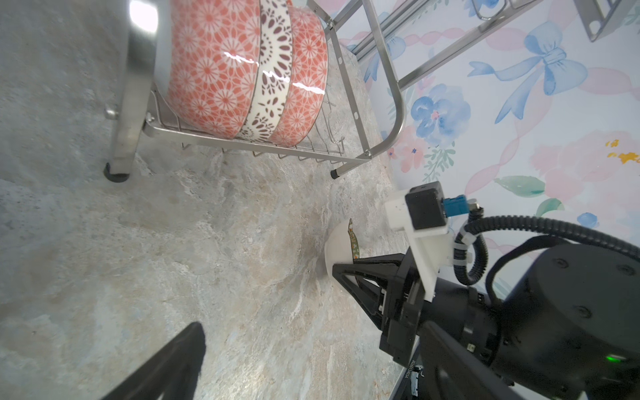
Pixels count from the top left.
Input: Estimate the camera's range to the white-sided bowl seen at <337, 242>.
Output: roughly 291 millimeters
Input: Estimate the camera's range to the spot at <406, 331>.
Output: roughly 194 millimeters
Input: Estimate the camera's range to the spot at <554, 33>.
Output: roughly 468 millimeters
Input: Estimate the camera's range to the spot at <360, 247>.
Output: roughly 422 millimeters
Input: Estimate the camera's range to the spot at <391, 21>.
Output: roughly 637 millimeters
